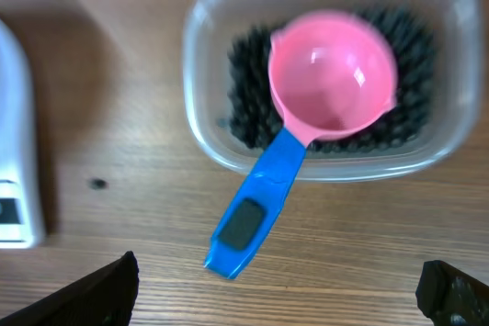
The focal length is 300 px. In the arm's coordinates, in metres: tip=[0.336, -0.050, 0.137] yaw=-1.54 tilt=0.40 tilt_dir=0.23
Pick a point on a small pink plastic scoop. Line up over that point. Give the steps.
Small pink plastic scoop: pixel (332, 73)
Spot straight below the gripper: (298, 200)
Gap right in the image: about 0.023 m
Gap up in the image: about 0.091 m
Image right, in the arm's axes = (cos(yaw), sin(yaw)) = (cos(-1.54), sin(-1.54)) = (0.031, -1.000)
Image up, in the arm's axes = (-sin(yaw), cos(yaw)) = (1.000, 0.031)
Move = gap right * image right + gap up * image up = 0.023 * (0.031, -1.000) + 0.091 * (1.000, 0.031) = (0.092, -0.020) m
New position = tip + move = (0.336, -0.050) + (0.092, -0.020) = (0.428, -0.070) m
Distance to move = sqrt(0.092^2 + (-0.020)^2) = 0.094 m
Lined up before the move (within 0.02 m)? 0.094 >= 0.02, so no
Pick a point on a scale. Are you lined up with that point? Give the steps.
Scale: pixel (17, 216)
Spot straight below the gripper: (298, 200)
Gap right in the image: about -0.241 m
Gap up in the image: about -0.018 m
Image right, in the arm's axes = (cos(yaw), sin(yaw)) = (cos(-1.54), sin(-1.54)) = (0.031, -1.000)
Image up, in the arm's axes = (-sin(yaw), cos(yaw)) = (1.000, 0.031)
Move = gap right * image right + gap up * image up = -0.241 * (0.031, -1.000) + (-0.018) * (1.000, 0.031) = (-0.025, 0.240) m
New position = tip + move = (0.336, -0.050) + (-0.025, 0.240) = (0.311, 0.190) m
Distance to move = sqrt((-0.025)^2 + 0.240^2) = 0.241 m
Lined up (within 0.02 m)? 0.241 >= 0.02, so no
